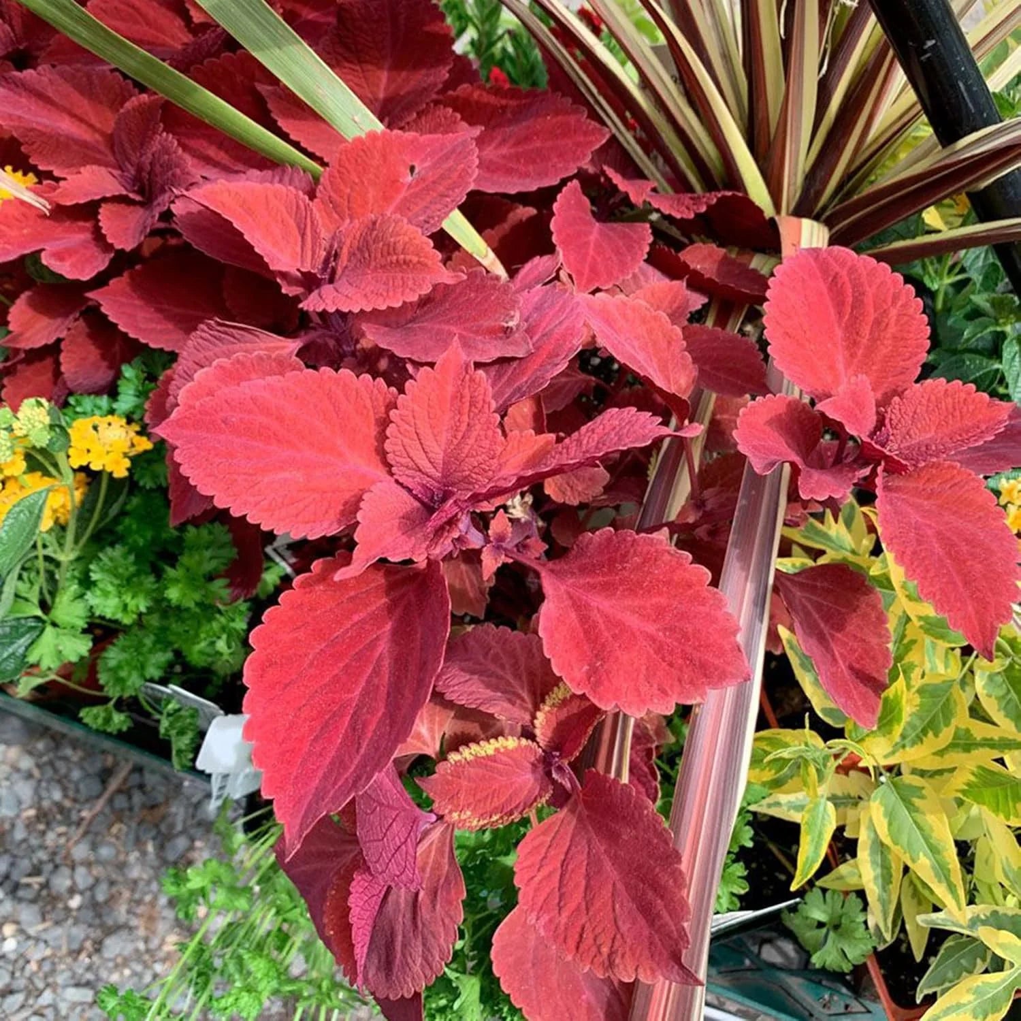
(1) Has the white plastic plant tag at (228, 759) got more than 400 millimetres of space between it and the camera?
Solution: yes
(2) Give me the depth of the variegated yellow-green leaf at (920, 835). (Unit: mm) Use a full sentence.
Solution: The variegated yellow-green leaf at (920, 835) lies at roughly 586 millimetres from the camera.
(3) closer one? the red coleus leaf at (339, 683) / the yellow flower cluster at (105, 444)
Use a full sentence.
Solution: Looking at the red coleus leaf at (339, 683) and the yellow flower cluster at (105, 444), the camera sits closer to the red coleus leaf.
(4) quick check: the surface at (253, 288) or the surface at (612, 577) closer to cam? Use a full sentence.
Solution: Out of the surface at (253, 288) and the surface at (612, 577), closest to the camera is the surface at (612, 577).
